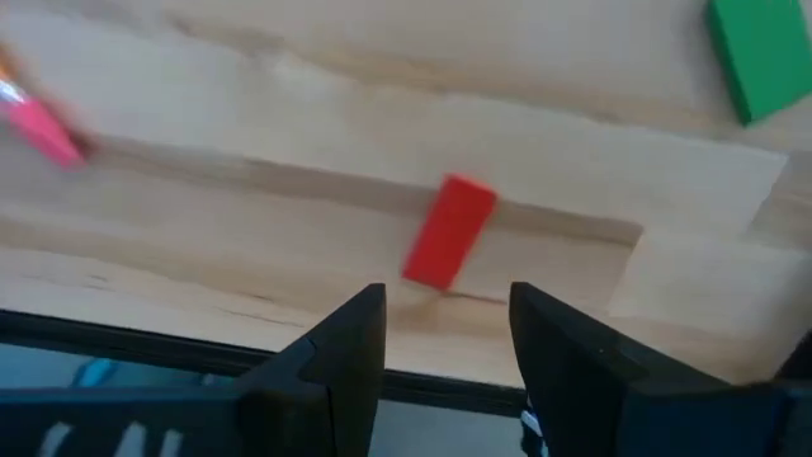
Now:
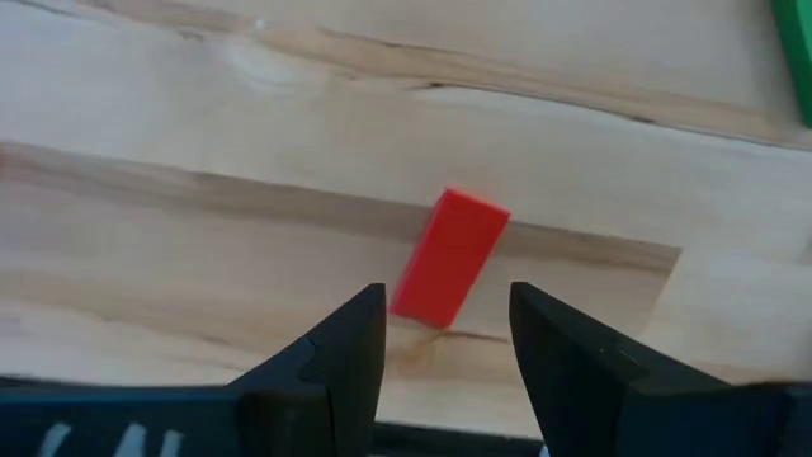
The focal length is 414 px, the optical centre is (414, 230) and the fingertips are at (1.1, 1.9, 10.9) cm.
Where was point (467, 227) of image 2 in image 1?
[464, 206]
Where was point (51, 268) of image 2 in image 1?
[131, 236]
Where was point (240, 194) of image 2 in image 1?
[283, 178]
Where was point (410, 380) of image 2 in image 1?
[418, 334]
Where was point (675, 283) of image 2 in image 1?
[639, 256]
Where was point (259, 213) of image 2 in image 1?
[298, 193]
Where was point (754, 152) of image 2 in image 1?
[700, 146]
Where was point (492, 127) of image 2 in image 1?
[485, 125]
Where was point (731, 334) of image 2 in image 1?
[691, 300]
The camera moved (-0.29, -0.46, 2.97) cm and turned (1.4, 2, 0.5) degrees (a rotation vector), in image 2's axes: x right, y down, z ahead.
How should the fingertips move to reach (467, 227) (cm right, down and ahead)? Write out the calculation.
Same point in image 1: (464, 206)
Lens distortion: small
Without the rotation = (464, 206) rotated by (-1.4, -2, -0.5) degrees = (449, 216)
Shift in x = 449 - 467 = -18 px
Pixels from centre = 449 - 414 = 35 px
Depth = (focal length * move right - pixels from centre * move ahead) / shift = (414 * (-0.29) - 35 * 2.97) / (-18) = (-120.06 - 103.95) / (-18) = -224.01 / (-18) = 12.4 cm
Right of the camera = (x - centre x) * depth / focal length = (467 - 414) * 12.4 / 414 = 1.6 cm
Down from the camera = (y - centre y) * depth / focal length = (227 - 230) * 12.4 / 414 = -0.1 cm
From the fingertips = (right, down, depth) - fingertips = (1.6, -0.1, 12.4) - (1.1, 1.9, 10.9) = (0.5, -2.0, 1.5) cm
Between the fingers? no
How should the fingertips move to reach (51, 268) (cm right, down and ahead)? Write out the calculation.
Same point in image 1: (131, 236)
Lens distortion: small
Without the rotation = (131, 236) rotated by (-1.4, -2, -0.5) degrees = (109, 249)
Shift in x = 109 - 51 = 58 px
Pixels from centre = 109 - 414 = -305 px
Depth = (focal length * move right - pixels from centre * move ahead) / shift = (414 * (-0.29) - (-305) * 2.97) / 58 = (-120.06 - (-905.85)) / 58 = 785.79 / 58 = 13.5 cm
Right of the camera ≈ -12.0 cm
Down from the camera ≈ 1.3 cm
From the fingertips = (right, down, depth) - fingertips = (-12.0, 1.3, 13.5) - (1.1, 1.9, 10.9) = (-13.1, -0.6, 2.6) cm
Between the fingers? no
